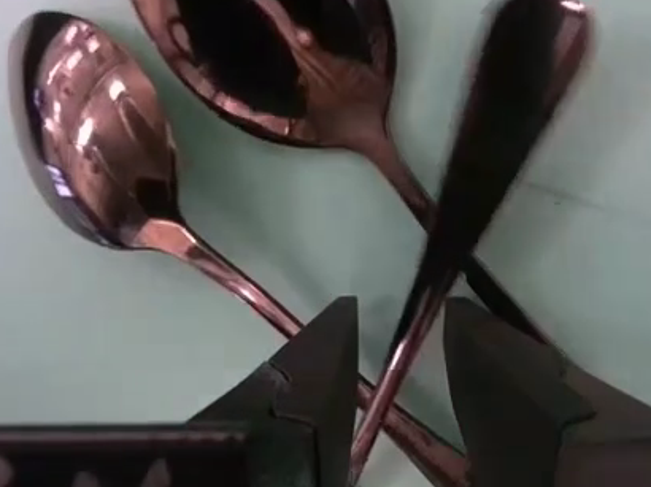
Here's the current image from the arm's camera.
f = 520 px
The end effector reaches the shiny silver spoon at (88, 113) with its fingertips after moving 0.060 meters left, 0.043 meters up and 0.000 meters forward.
